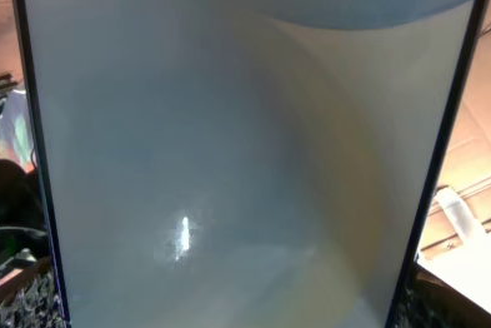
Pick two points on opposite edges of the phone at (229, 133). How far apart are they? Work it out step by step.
Actual span ≈ 7.4 cm
Opposite edges: (35, 133), (447, 133)
Span in the image = 447 - 35 = 412 px
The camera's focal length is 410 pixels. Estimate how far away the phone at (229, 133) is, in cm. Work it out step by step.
Depth = focal length × actual span / span in the image = 410 × 7.4 / 412 = 7.4 cm
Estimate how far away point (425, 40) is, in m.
0.067
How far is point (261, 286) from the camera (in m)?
0.084
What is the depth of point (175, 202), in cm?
7.7
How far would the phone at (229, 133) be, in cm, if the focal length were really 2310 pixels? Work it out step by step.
Depth = focal length × actual span / span in the image = 2310 × 7.4 / 412 = 41.5 cm
